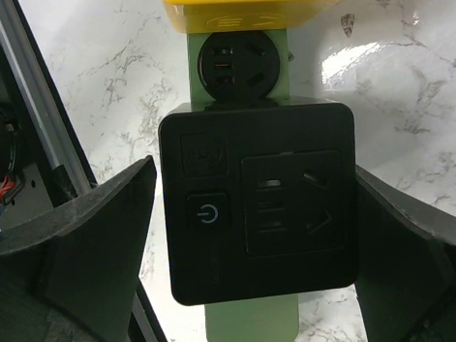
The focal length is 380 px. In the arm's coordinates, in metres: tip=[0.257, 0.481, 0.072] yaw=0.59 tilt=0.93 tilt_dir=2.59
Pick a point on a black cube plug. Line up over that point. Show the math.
Black cube plug: at (256, 202)
Spot straight below the gripper: (244, 168)
Error right in the image: about 0.020 m
Error up in the image: about -0.004 m
Image right, in the arm's axes = (cos(yaw), sin(yaw)) = (cos(0.59), sin(0.59)) = (0.831, 0.556)
Image up, in the arm's axes = (-sin(yaw), cos(yaw)) = (-0.556, 0.831)
Move = error right * image right + error up * image up = 0.020 * (0.831, 0.556) + (-0.004) * (-0.556, 0.831) = (0.019, 0.008) m
Target = tip + move = (0.257, 0.481) + (0.019, 0.008) = (0.276, 0.489) m
Distance to move = sqrt(0.019^2 + 0.008^2) = 0.021 m
Lined up to begin with (within 0.02 m)? 0.021 >= 0.02, so no
